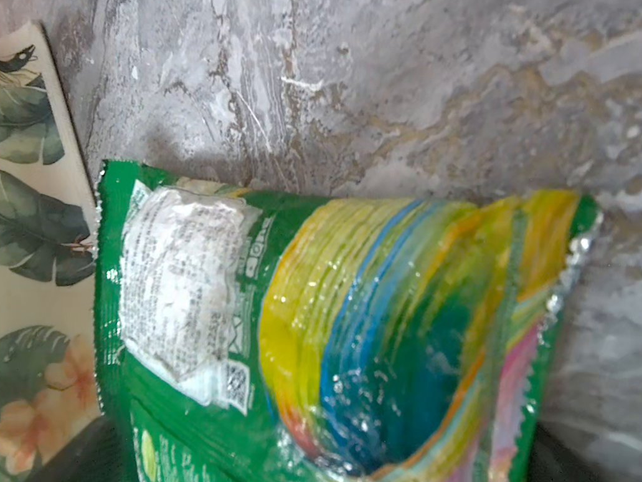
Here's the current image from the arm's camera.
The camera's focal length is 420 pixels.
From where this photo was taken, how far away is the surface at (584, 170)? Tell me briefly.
It's roughly 0.08 metres from the lens.
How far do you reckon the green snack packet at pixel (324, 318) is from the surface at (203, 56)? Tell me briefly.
I get 0.11 metres.
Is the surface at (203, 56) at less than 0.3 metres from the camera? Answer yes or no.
Yes
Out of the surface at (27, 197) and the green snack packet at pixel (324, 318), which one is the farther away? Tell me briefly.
The surface at (27, 197), I'd say.
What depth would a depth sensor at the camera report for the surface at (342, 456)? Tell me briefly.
It's roughly 0.09 metres from the lens.
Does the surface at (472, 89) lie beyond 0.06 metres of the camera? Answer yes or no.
Yes
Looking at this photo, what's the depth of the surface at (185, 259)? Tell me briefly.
I'd say 0.13 metres.
